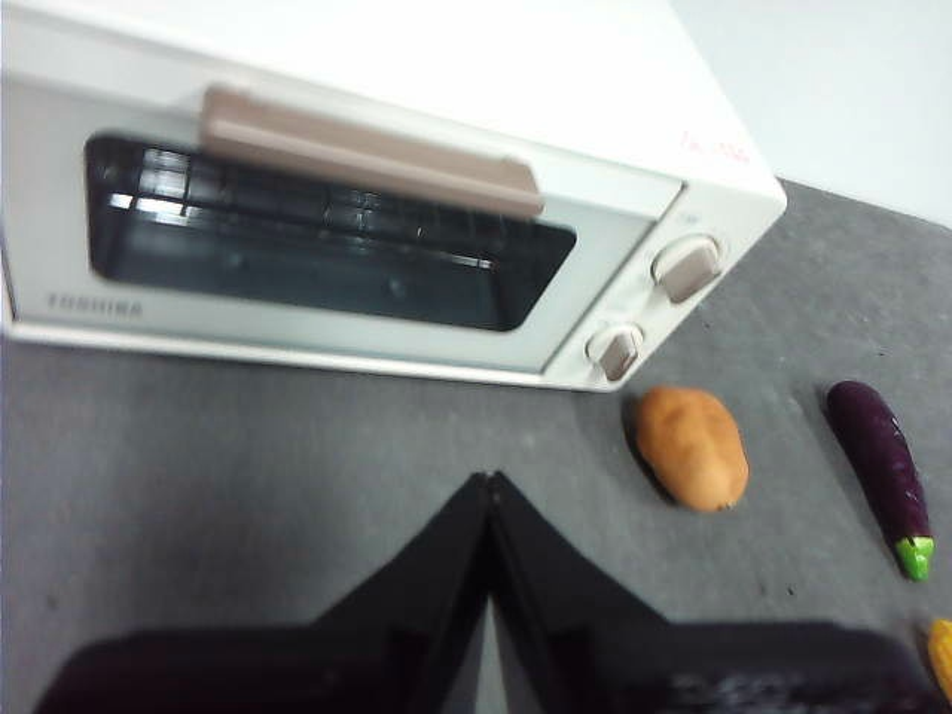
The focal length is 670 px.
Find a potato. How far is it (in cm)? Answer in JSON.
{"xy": [686, 432], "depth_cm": 44.9}
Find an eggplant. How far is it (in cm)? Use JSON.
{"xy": [860, 417], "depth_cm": 57.0}
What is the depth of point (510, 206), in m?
0.283
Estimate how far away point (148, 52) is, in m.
0.235
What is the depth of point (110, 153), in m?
0.267
